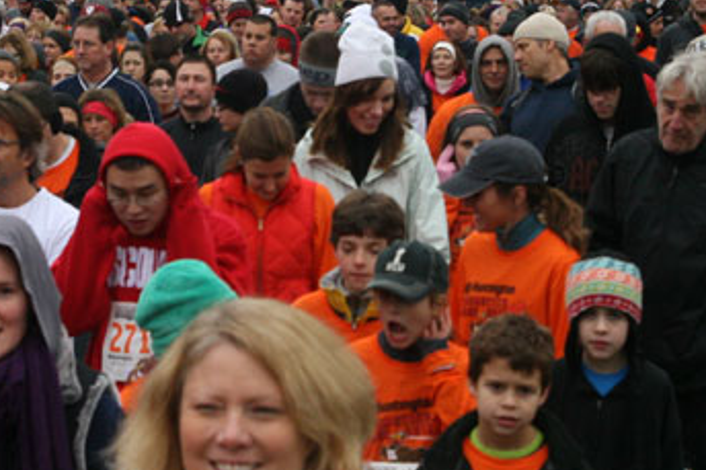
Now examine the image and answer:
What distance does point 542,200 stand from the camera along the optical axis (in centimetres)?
620

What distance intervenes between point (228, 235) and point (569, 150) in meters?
2.23

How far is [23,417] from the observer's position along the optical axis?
3.67 m

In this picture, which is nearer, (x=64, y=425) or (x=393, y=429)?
(x=64, y=425)

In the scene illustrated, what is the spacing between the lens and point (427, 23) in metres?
15.8

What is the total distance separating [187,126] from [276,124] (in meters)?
3.01

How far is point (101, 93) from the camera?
9.64 meters

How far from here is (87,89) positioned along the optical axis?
423 inches

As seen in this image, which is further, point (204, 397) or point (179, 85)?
point (179, 85)

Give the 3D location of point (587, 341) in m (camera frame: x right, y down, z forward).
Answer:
(0.71, 0.32, 5.13)

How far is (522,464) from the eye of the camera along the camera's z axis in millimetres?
4453

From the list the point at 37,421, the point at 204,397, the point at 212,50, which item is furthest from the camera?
the point at 212,50

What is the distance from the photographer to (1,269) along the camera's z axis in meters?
3.73

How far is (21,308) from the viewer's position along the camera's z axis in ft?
12.3

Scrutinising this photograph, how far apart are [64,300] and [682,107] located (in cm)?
232

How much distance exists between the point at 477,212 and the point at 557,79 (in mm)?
3135

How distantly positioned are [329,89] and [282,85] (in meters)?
2.88

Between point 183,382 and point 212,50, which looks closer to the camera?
point 183,382

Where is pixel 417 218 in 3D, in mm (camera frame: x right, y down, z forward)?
(269, -70, 7063)

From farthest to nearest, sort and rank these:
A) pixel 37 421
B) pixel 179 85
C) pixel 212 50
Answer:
pixel 212 50
pixel 179 85
pixel 37 421

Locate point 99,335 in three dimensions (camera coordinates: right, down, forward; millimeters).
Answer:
(-844, 335, 5587)

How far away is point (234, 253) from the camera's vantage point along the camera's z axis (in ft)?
20.6

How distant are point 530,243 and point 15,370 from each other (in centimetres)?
286
